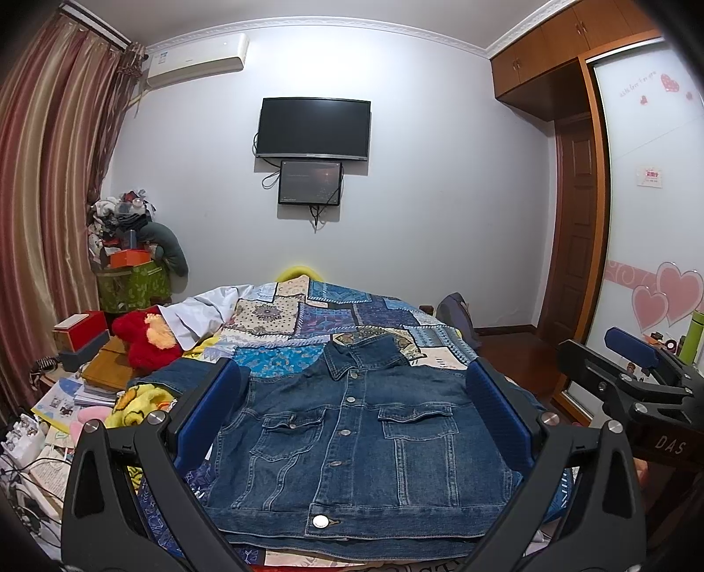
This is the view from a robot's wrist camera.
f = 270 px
1. Tell me how far it is between pixel (206, 165) and the denim jacket at (356, 444). Reply in plain English.
Estimated: 193 centimeters.
2. How far from the camera would you say the denim jacket at (356, 444) is? Reply in plain English.
It's roughly 34 centimeters from the lens.
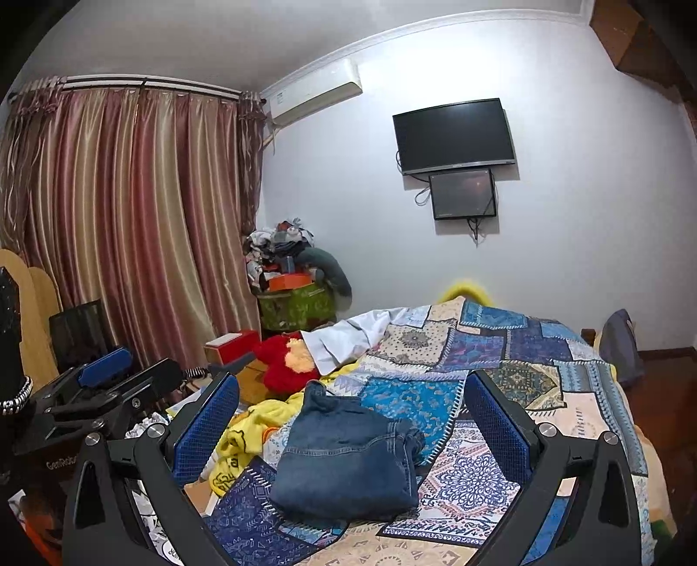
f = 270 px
3. Tell me how far it is between pixel (502, 363) and pixel (313, 266). Reply in plain English.
Estimated: 152 centimeters.
4. How far from the camera would you say pixel (304, 124) is? Reply in plain English.
It's roughly 194 centimeters from the lens.
